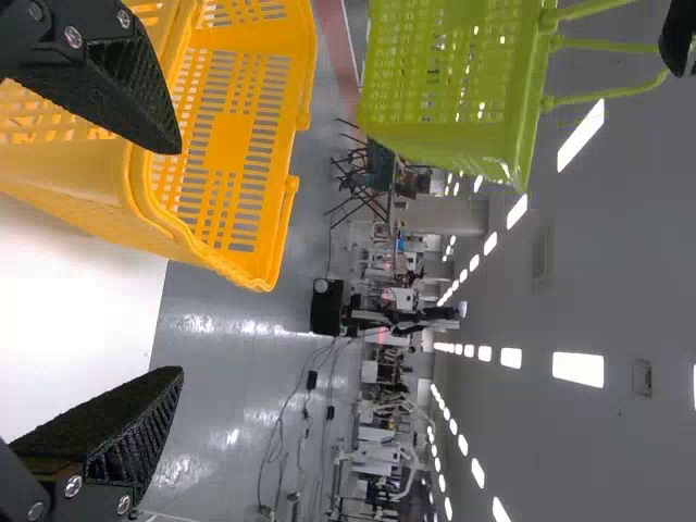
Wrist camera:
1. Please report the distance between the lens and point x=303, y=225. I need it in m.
3.982
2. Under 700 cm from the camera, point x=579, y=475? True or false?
True
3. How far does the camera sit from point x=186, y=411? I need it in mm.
2115
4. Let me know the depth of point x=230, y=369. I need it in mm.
2599
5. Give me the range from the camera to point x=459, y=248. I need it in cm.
963.8
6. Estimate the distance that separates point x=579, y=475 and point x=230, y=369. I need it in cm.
339.4
